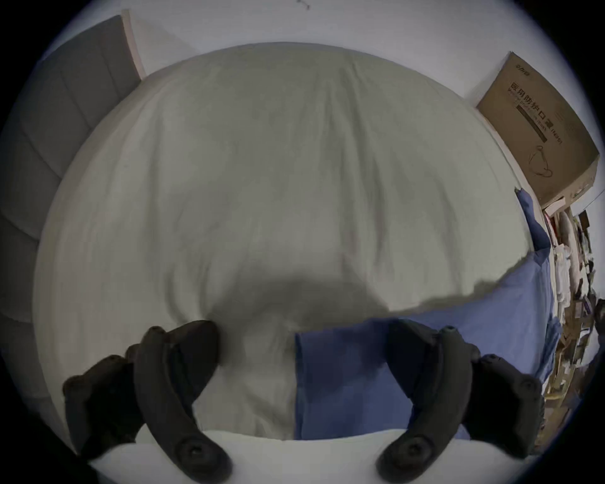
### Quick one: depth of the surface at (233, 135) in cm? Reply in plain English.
The surface at (233, 135) lies at roughly 12.6 centimetres from the camera.

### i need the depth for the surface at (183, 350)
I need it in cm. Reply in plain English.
The surface at (183, 350) has a depth from the camera of 5.2 centimetres.

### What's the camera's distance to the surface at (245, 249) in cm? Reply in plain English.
In camera coordinates, the surface at (245, 249) has a depth of 9.4 centimetres.

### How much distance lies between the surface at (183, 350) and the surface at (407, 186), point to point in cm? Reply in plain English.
The estimated distance from the surface at (407, 186) to the surface at (183, 350) is 16.9 centimetres.

